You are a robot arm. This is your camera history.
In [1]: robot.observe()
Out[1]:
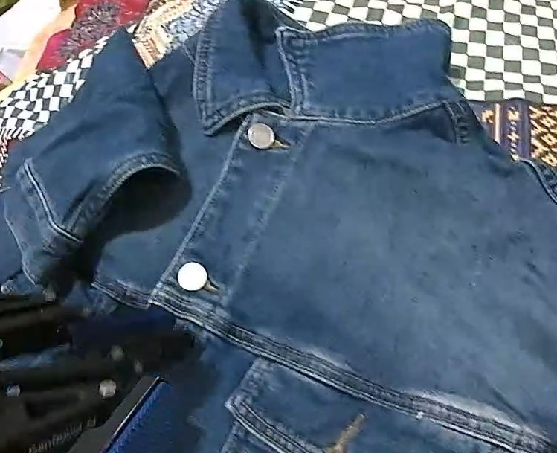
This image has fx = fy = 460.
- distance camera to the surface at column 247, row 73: 303 mm
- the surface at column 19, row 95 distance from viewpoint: 491 mm
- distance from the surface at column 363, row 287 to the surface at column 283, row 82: 155 mm
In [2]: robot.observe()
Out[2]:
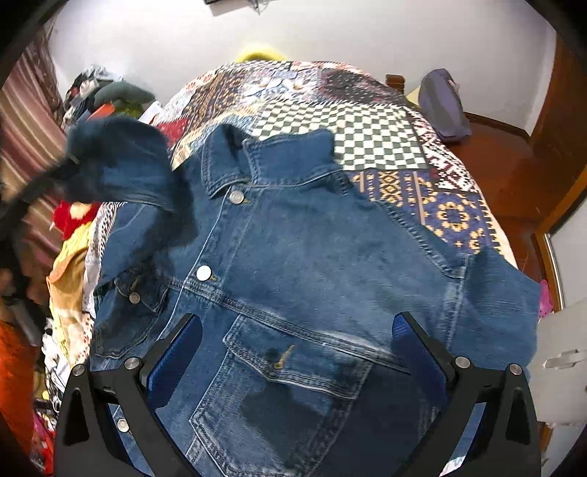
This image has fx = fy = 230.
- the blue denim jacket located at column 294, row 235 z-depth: 238 mm
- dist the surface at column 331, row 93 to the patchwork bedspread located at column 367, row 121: 139 mm
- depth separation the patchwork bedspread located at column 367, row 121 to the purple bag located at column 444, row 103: 557 mm
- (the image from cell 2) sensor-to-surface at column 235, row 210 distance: 263 mm
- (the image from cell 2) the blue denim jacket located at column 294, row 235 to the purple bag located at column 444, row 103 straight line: 1347 mm
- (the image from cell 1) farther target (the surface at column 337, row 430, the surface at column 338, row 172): the surface at column 338, row 172
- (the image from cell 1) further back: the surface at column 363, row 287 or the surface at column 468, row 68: the surface at column 468, row 68
